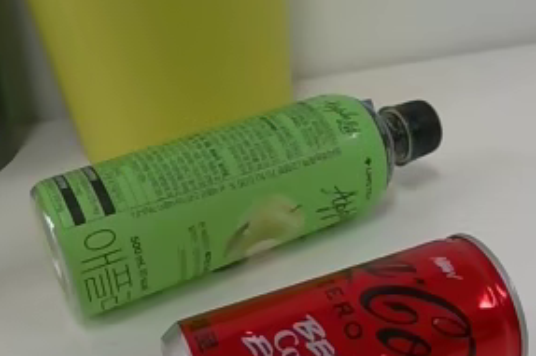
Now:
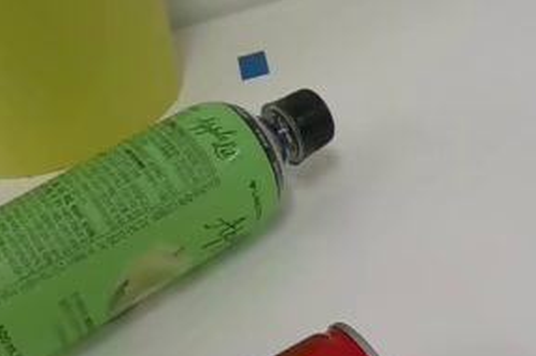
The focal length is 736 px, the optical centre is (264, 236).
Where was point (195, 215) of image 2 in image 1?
[315, 177]
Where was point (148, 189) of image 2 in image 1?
[277, 146]
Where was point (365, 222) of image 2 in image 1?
[464, 217]
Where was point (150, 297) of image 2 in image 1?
[259, 257]
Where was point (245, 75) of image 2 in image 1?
hidden
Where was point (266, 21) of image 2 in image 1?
[373, 80]
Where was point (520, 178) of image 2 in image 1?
out of view
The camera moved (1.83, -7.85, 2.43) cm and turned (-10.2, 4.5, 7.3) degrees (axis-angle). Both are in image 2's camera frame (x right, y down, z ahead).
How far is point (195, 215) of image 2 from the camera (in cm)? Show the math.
Same point in image 1: (315, 177)
Lens distortion: small
With the camera's turn undone = (315, 177) rotated by (10.2, -4.5, -7.3) degrees = (241, 40)
Parallax in y = 40 - 215 = -175 px
Pixels from centre = 40 - 236 = -196 px
Depth = (focal length * move down - pixels from centre * move ahead) / parallax = (736 * (-7.85) - (-196) * 2.43) / (-175) = (-5777.6 - (-476.28)) / (-175) = -5301.32 / (-175) = 30.3 cm
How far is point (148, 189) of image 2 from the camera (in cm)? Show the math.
Same point in image 1: (277, 146)
Lens distortion: small
With the camera's turn undone = (277, 146) rotated by (10.2, -4.5, -7.3) degrees = (198, 11)
Parallax in y = 11 - 189 = -178 px
Pixels from centre = 11 - 236 = -225 px
Depth = (focal length * move down - pixels from centre * move ahead) / parallax = (736 * (-7.85) - (-225) * 2.43) / (-178) = (-5777.6 - (-546.75)) / (-178) = -5230.85 / (-178) = 29.4 cm
